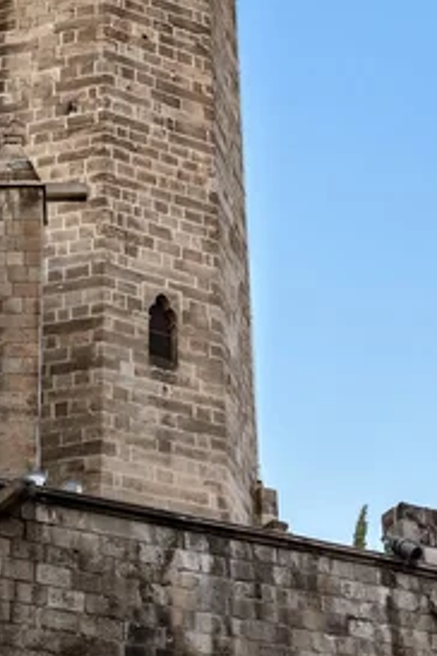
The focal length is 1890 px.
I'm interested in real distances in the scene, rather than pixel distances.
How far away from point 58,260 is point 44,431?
5.76 feet

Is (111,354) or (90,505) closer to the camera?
(90,505)

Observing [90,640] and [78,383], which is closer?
[90,640]

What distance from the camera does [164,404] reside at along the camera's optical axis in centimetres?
1798

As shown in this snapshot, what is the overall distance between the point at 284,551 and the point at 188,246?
598 centimetres

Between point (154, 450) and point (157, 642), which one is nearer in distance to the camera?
point (157, 642)

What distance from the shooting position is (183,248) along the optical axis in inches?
745

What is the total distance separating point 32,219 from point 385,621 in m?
5.06

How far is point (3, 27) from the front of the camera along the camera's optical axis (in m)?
19.8

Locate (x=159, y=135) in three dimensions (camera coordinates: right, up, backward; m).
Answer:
(-0.60, 1.97, -19.28)

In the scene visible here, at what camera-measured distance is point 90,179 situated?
1867cm

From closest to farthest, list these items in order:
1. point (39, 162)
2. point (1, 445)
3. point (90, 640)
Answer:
point (90, 640), point (1, 445), point (39, 162)

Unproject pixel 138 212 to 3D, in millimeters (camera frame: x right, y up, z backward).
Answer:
(-797, 1142, -18715)

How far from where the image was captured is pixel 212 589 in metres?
13.1

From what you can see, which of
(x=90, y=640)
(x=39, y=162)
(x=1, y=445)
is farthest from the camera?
(x=39, y=162)

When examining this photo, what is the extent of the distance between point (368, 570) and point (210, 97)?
24.3 ft

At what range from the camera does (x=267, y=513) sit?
19656 mm

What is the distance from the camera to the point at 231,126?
68.3ft

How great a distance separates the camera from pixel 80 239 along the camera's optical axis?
60.1ft

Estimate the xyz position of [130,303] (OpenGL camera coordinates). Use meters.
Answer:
(-0.84, 0.23, -18.18)

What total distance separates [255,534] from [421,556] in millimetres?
1557

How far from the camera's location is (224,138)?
66.6ft

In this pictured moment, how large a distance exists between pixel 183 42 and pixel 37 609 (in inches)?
359
